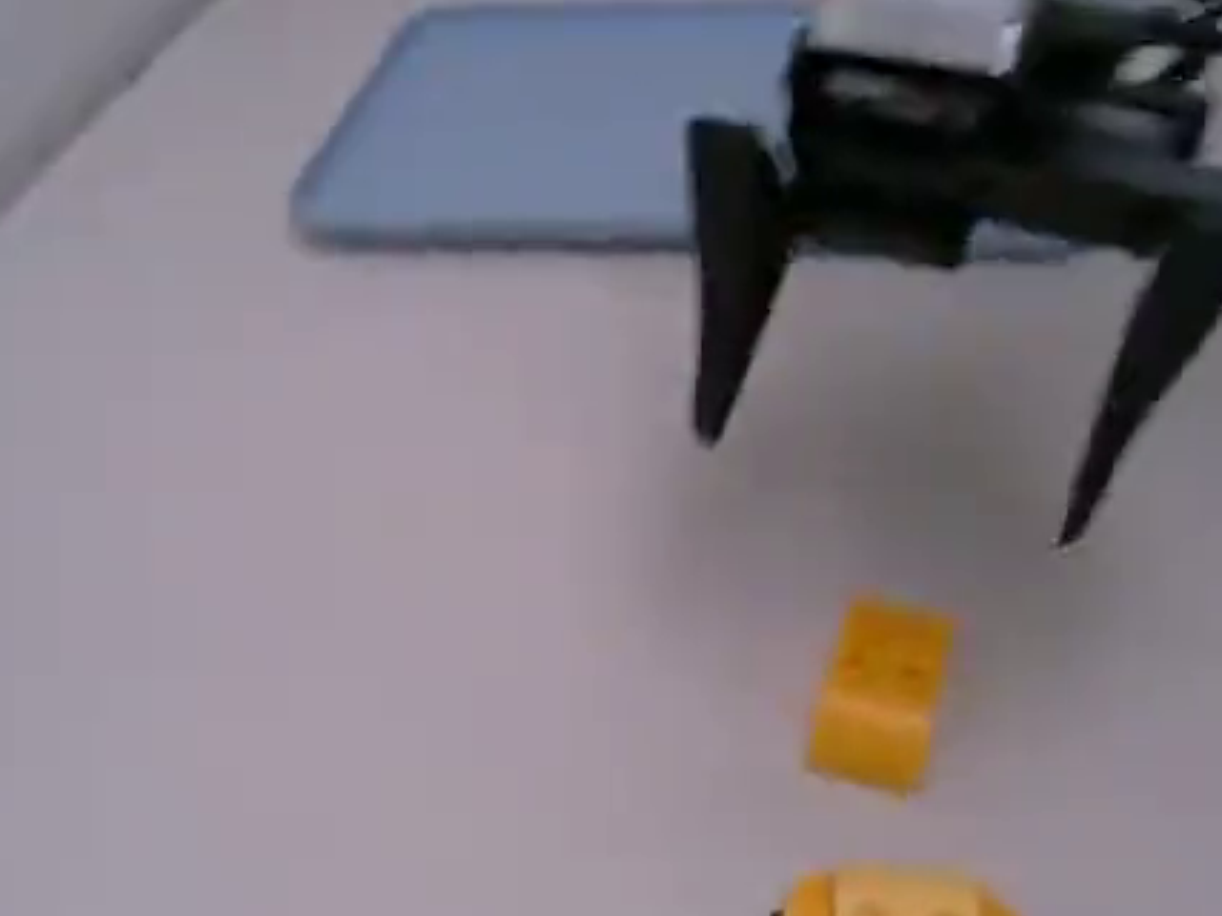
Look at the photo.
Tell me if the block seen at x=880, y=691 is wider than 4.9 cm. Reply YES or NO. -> NO
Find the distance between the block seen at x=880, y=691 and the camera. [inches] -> 12.1 in
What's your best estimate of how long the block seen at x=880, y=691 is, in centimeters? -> 5.4 cm
